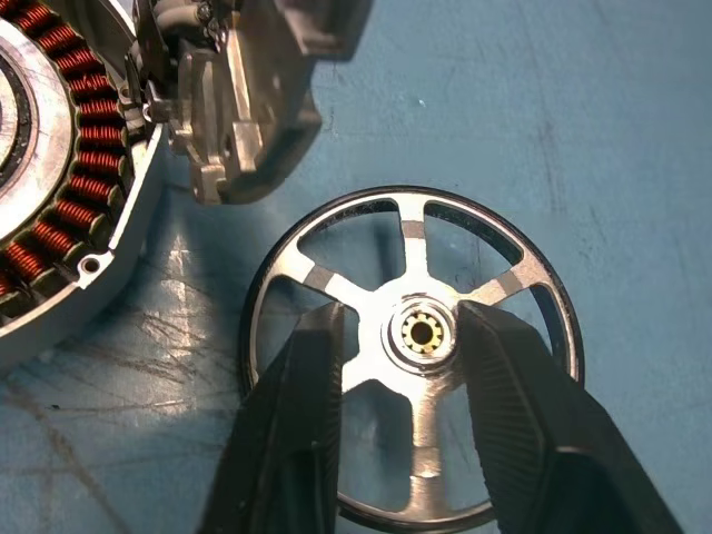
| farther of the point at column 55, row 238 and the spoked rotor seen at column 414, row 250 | The spoked rotor seen at column 414, row 250. |
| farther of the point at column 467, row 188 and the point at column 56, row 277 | The point at column 467, row 188. |
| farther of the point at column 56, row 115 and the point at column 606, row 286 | The point at column 606, row 286. |
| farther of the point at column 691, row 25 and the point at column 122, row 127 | The point at column 691, row 25. |
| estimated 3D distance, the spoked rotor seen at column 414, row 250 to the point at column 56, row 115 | 8.3 cm. |
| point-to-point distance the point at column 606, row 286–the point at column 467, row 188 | 6.9 cm. |
